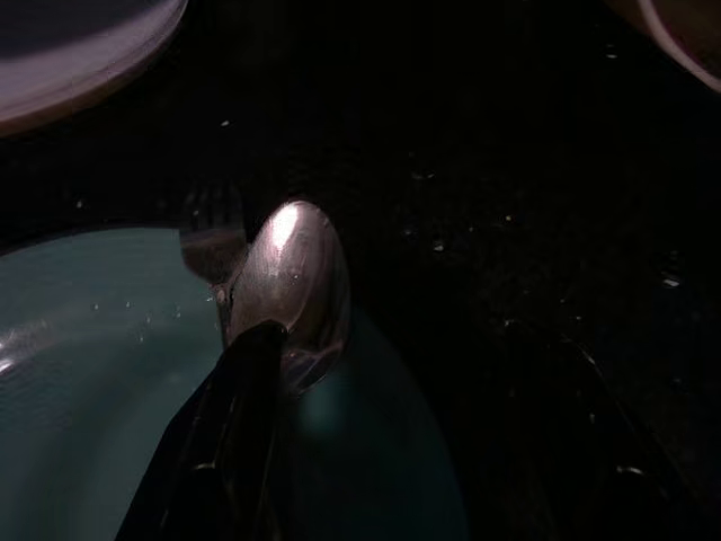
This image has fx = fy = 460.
1. Now find how far the spoon at (295, 277) is from the fork at (212, 237). Answer in cm.
5.6
2. For this image, determine the depth of the fork at (212, 237). Answer in cm.
17.1
3. How much distance lies between the surface at (88, 411) and the surface at (56, 53), point to point, in cm?
19.4
